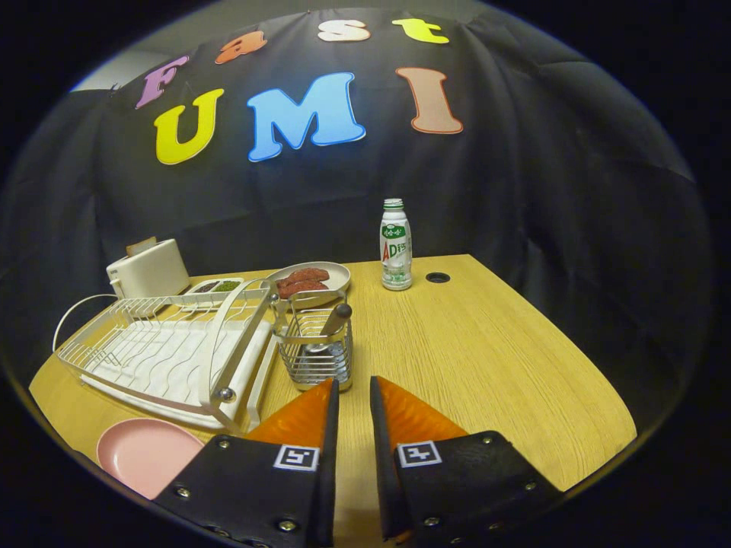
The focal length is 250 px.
(1) What's the distance from my viewpoint to the drink bottle near (395,245)?
Solution: 17.2 inches
(2) What's the distance from my viewpoint to the spot at (452,238)?
Solution: 26.4 inches
(3) What's the distance from my viewpoint to the wooden table near (481,358)?
Solution: 10.3 inches
(4) What's the distance from my viewpoint to the white toaster near (148,268)?
Solution: 16.2 inches
(5) What's the distance from my viewpoint to the spot at (273,206)?
Solution: 24.6 inches
(6) What's the distance from my viewpoint to the spoon near (335,320)?
Solution: 8.3 inches
